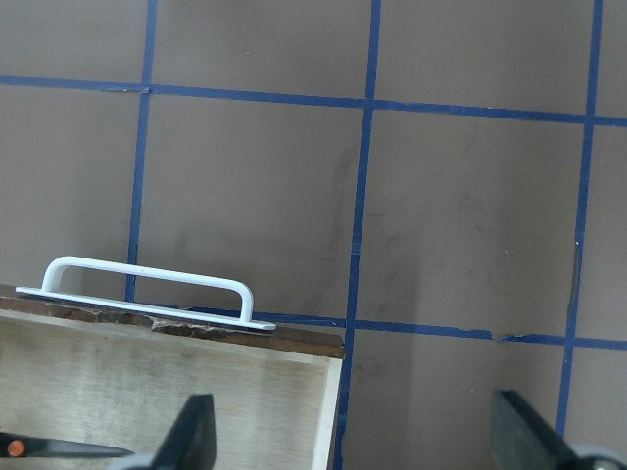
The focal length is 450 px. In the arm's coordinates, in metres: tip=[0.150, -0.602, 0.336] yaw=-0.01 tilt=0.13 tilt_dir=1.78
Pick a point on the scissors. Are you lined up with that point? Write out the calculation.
Scissors: pixel (16, 446)
Spot straight below the gripper: (336, 297)
Offset right in the image ≈ -0.213 m
Offset up in the image ≈ -0.071 m
Image right, in the arm's axes = (cos(yaw), sin(yaw)) = (cos(-0.01), sin(-0.01)) = (1.000, -0.010)
Image up, in the arm's axes = (-sin(yaw), cos(yaw)) = (0.010, 1.000)
Move = offset right × image right + offset up × image up = -0.213 × (1.000, -0.010) + (-0.071) × (0.010, 1.000) = (-0.214, -0.069) m
New position = tip + move = (0.150, -0.602) + (-0.214, -0.069) = (-0.064, -0.671) m
Length of the move = √((-0.214)² + (-0.069)²) = 0.225 m
Lined up (within 0.02 m)? 0.225 ≥ 0.02, so no
